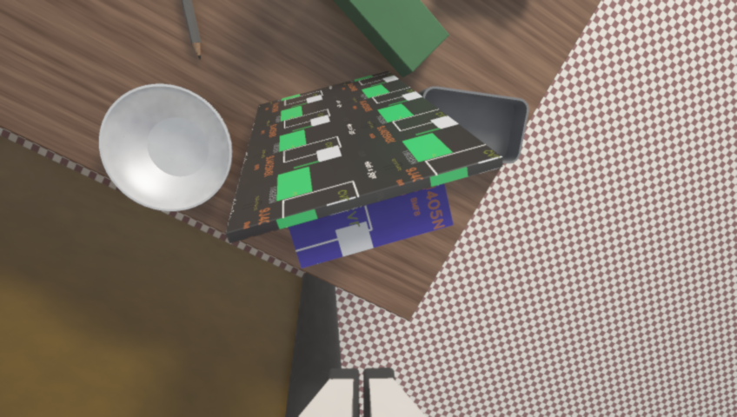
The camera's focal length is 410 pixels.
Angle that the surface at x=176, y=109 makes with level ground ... 32°
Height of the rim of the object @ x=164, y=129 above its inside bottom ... 3.1 cm
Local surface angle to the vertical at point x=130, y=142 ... 55°
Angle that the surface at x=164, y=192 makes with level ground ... 41°
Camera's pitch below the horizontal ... 77°
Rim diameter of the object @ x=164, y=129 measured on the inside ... 11.1 cm
